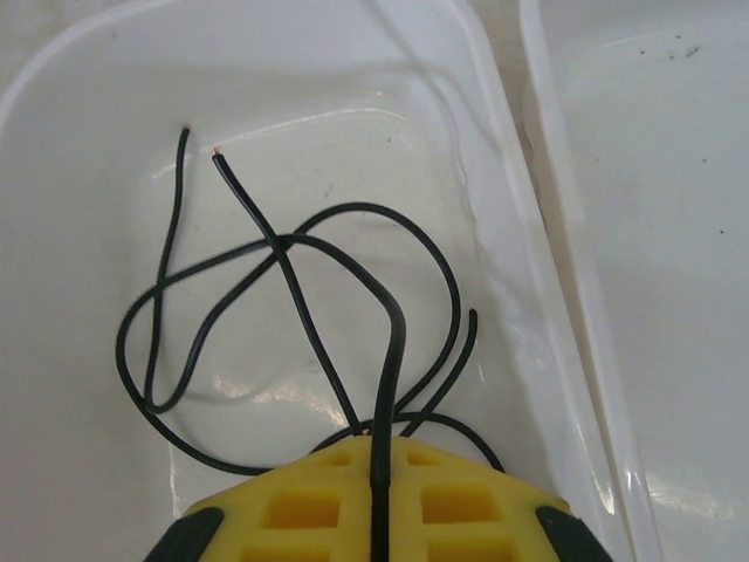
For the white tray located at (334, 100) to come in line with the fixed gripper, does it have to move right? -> Yes.
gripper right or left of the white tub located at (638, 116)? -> left
